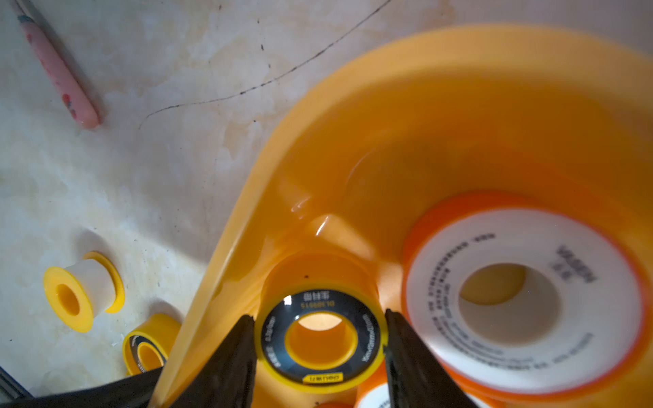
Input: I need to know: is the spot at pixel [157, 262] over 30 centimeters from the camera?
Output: no
